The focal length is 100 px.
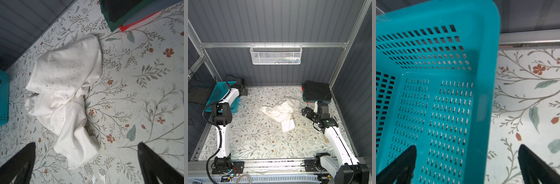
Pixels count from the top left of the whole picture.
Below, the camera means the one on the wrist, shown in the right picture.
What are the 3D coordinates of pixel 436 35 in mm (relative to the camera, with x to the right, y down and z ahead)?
(-39, -66, 129)

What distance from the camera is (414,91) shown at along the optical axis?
22.5 centimetres

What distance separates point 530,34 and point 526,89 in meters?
0.10

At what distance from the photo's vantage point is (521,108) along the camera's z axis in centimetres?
15.6

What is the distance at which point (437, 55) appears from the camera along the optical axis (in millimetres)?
165

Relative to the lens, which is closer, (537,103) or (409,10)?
(409,10)

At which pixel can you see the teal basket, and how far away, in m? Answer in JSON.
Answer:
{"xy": [484, 79], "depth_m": 0.073}

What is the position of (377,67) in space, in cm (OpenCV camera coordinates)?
(-18.3, -4.7, 20.6)

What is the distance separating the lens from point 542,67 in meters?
0.16

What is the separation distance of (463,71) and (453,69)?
2.0 centimetres

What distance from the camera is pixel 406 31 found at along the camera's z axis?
136 millimetres

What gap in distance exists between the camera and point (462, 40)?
12.5 cm

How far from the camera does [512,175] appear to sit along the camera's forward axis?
145 mm

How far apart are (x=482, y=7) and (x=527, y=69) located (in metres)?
0.12

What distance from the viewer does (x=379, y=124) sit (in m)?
0.22

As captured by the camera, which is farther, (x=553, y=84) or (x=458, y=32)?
(x=553, y=84)

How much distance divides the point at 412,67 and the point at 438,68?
0.06 meters

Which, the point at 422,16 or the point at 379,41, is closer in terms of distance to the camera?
the point at 422,16
